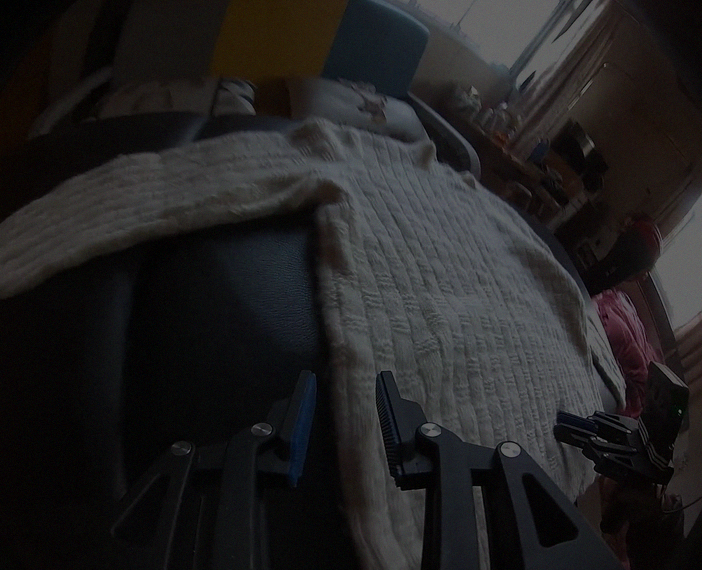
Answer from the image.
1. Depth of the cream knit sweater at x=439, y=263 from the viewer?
23.4 cm.
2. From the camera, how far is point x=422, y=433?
7.6 cm.
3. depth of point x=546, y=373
22.8 cm.
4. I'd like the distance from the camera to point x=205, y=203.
15.2 cm.
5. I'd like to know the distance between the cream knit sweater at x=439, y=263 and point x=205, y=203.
19.8 cm.
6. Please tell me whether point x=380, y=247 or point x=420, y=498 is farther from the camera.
Point x=380, y=247.
